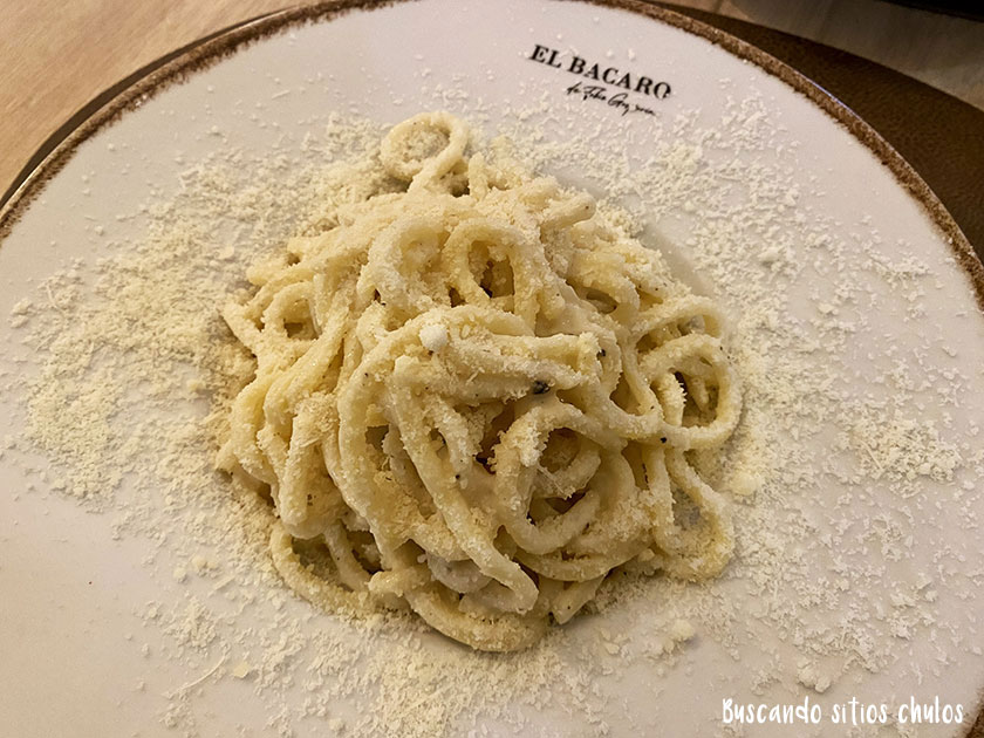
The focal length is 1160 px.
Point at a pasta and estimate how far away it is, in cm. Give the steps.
Location: (477, 398)
Opposite edges: (261, 262), (725, 562)
Span in pixels = sqrt((725 - 261)^2 + (562 - 262)^2) = 553 px
Real span ≈ 14.5 cm
Distance = focal length * real span / span in pixels = 1160 * 14.5 / 553 = 30.4 cm
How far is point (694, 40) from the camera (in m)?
0.356
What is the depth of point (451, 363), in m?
0.284
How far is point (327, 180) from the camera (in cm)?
34.5
